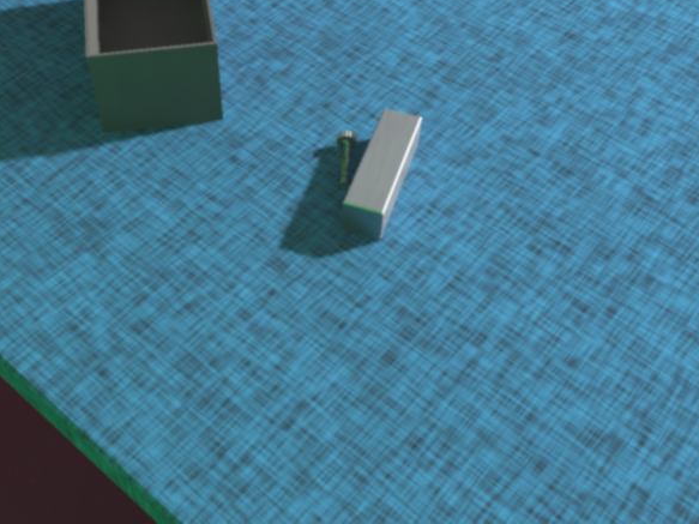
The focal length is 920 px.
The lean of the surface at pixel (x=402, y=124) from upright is 90 deg.
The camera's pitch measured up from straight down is 37 deg.
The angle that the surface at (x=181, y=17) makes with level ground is 0 deg.
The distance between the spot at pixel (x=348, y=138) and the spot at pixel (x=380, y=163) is 4 cm.
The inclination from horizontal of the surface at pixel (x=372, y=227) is 90 deg.
